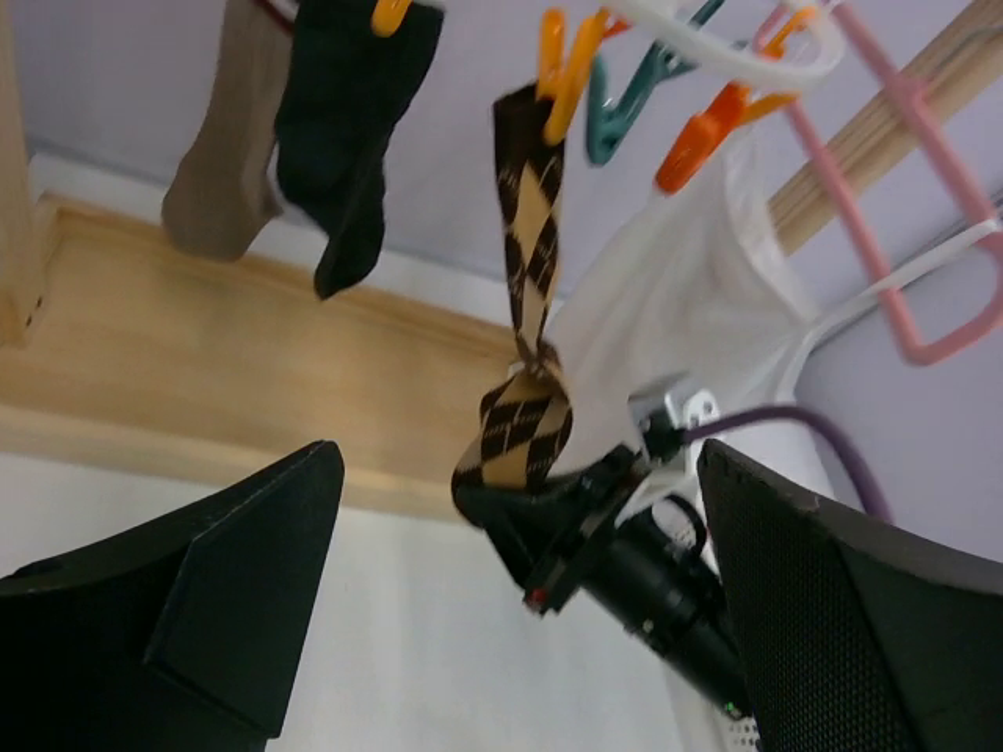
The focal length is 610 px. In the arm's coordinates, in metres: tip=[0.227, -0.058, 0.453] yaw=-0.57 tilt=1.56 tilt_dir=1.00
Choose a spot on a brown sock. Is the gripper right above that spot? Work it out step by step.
Brown sock: pixel (221, 202)
Spot straight below the gripper: (251, 731)
Error right in the picture ≈ -0.129 m
Error up in the picture ≈ 0.282 m
Picture right, in the arm's axes = (cos(yaw), sin(yaw)) = (cos(-0.57), sin(-0.57)) = (0.842, -0.540)
Picture up, in the arm's axes = (-sin(yaw), cos(yaw)) = (0.540, 0.842)
Move = error right × picture right + error up × picture up = -0.129 × (0.842, -0.540) + 0.282 × (0.540, 0.842) = (0.044, 0.307) m
Target = tip + move = (0.227, -0.058) + (0.044, 0.307) = (0.271, 0.249) m
Distance to move = √(0.044² + 0.307²) = 0.310 m
Lined up (within 0.02 m)? 0.310 ≥ 0.02, so no
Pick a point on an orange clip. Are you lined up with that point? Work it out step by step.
Orange clip: pixel (729, 110)
Spot straight below the gripper: (251, 731)
Error right in the picture ≈ 0.094 m
Error up in the picture ≈ 0.198 m
Picture right, in the arm's axes = (cos(yaw), sin(yaw)) = (cos(-0.57), sin(-0.57)) = (0.842, -0.540)
Picture up, in the arm's axes = (-sin(yaw), cos(yaw)) = (0.540, 0.842)
Move = error right × picture right + error up × picture up = 0.094 × (0.842, -0.540) + 0.198 × (0.540, 0.842) = (0.186, 0.116) m
Target = tip + move = (0.227, -0.058) + (0.186, 0.116) = (0.413, 0.058) m
Distance to move = √(0.186² + 0.116²) = 0.219 m
Lined up (within 0.02 m)? 0.219 ≥ 0.02, so no
